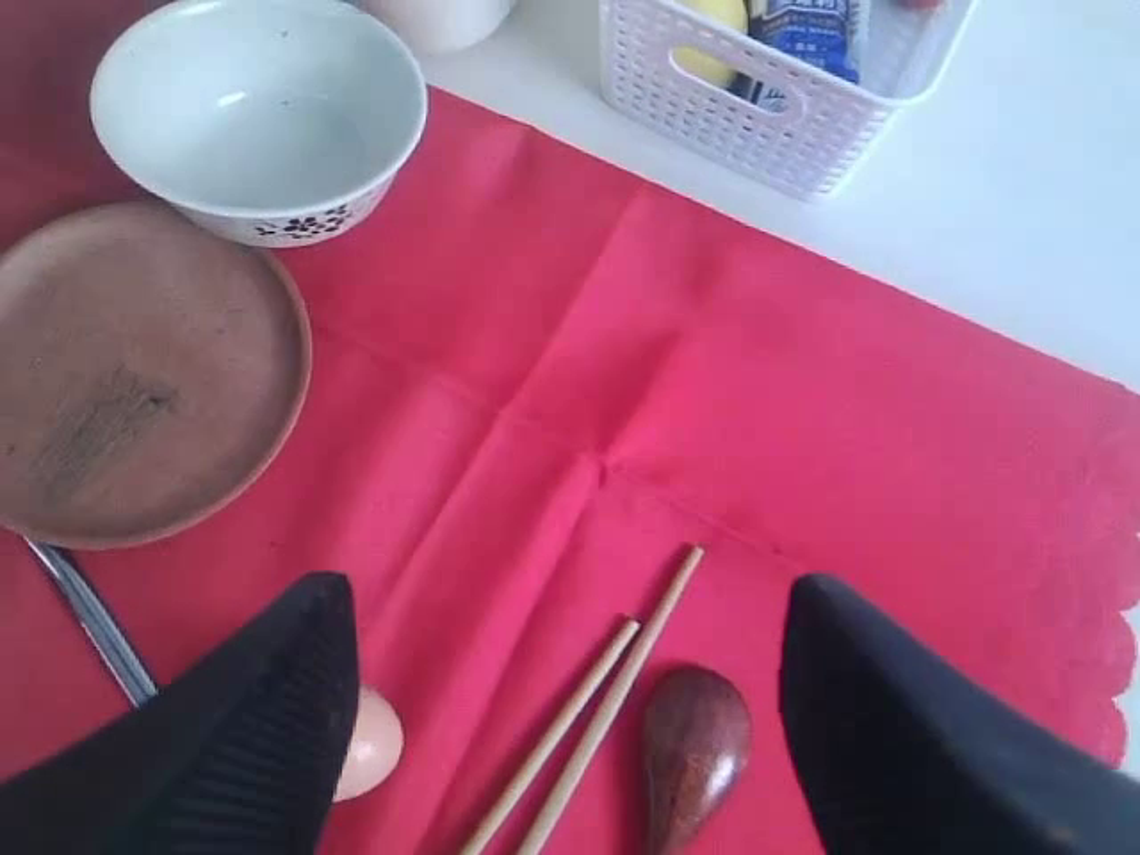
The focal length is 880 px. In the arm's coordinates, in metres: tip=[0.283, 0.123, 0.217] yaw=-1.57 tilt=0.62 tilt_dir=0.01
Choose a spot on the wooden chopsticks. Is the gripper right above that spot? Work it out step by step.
Wooden chopsticks: pixel (611, 699)
Spot straight below the gripper: (560, 630)
Offset right in the image ≈ 0.020 m
Offset up in the image ≈ -0.025 m
Image right, in the arm's axes = (cos(yaw), sin(yaw)) = (cos(-1.57), sin(-1.57)) = (0.001, -1.000)
Image up, in the arm's axes = (-sin(yaw), cos(yaw)) = (1.000, 0.001)
Move = offset right × image right + offset up × image up = 0.020 × (0.001, -1.000) + (-0.025) × (1.000, 0.001) = (-0.025, -0.020) m
New position = tip + move = (0.283, 0.123) + (-0.025, -0.020) = (0.258, 0.103) m
Length of the move = √((-0.025)² + (-0.020)²) = 0.032 m
Lined up (within 0.02 m)? 0.032 ≥ 0.02, so no
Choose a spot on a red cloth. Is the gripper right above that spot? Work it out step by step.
Red cloth: pixel (802, 446)
Spot straight below the gripper: (560, 630)
Offset right in the image ≈ 0.101 m
Offset up in the image ≈ 0.077 m
Image right, in the arm's axes = (cos(yaw), sin(yaw)) = (cos(-1.57), sin(-1.57)) = (0.001, -1.000)
Image up, in the arm's axes = (-sin(yaw), cos(yaw)) = (1.000, 0.001)
Move = offset right × image right + offset up × image up = 0.101 × (0.001, -1.000) + 0.077 × (1.000, 0.001) = (0.077, -0.101) m
New position = tip + move = (0.283, 0.123) + (0.077, -0.101) = (0.360, 0.022) m
Length of the move = √(0.077² + (-0.101)²) = 0.127 m
Lined up (within 0.02 m)? 0.127 ≥ 0.02, so no
